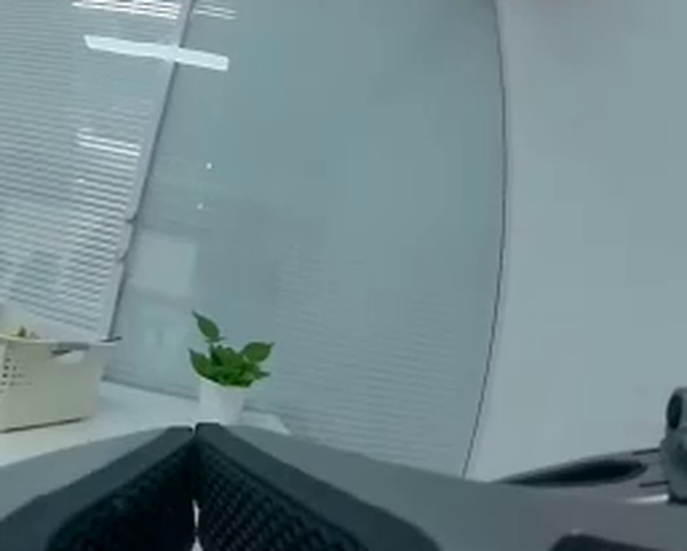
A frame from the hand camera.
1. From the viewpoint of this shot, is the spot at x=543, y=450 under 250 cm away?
yes
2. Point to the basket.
x=6, y=359
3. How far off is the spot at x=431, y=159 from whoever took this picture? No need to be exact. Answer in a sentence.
Measured from the camera, the spot at x=431, y=159 is 126 cm away.
